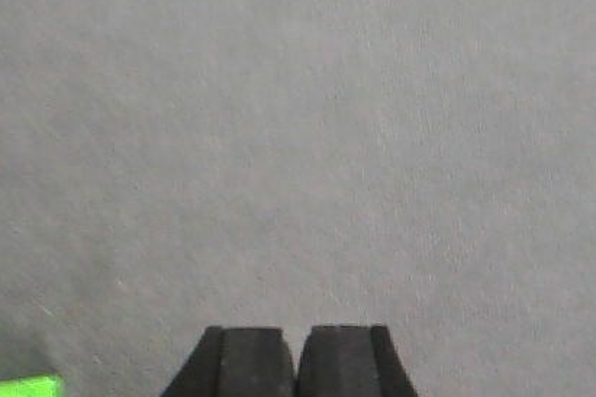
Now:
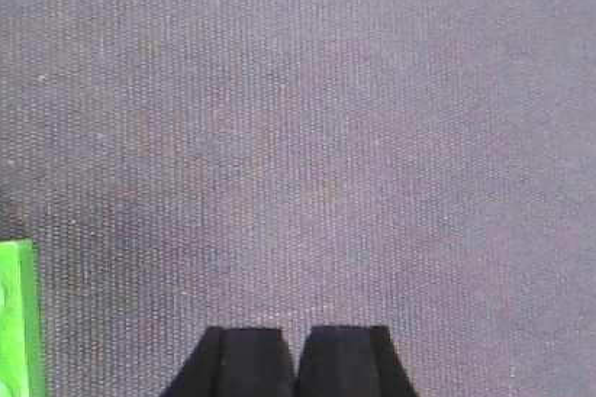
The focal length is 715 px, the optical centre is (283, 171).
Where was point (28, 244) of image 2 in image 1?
[59, 379]
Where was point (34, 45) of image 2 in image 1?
[67, 212]
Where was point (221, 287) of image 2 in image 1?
out of view
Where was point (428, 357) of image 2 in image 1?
out of view
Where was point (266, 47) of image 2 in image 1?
[257, 203]
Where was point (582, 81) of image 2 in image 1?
[529, 220]
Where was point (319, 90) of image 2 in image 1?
[304, 237]
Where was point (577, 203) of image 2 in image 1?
[535, 327]
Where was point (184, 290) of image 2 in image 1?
out of view
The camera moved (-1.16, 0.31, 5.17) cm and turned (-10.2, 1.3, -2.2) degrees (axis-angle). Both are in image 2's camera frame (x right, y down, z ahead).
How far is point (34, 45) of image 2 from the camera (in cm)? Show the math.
In image 1: (67, 212)
Lens distortion: small
Without the rotation = (67, 212) rotated by (10.2, -1.3, 2.2) degrees = (49, 75)
Disparity in y = 75 - 45 = 30 px
Pixels from centre = 75 - 171 = -96 px
Depth = (focal length * move down - pixels from centre * move ahead) / disparity = (715 * 0.31 - (-96) * 5.17) / 30 = (221.65 - (-496.32)) / 30 = 717.97 / 30 = 23.9 cm
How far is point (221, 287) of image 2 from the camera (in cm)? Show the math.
In image 1: out of view, so can't triangulate
Depth ≈ 25.5 cm
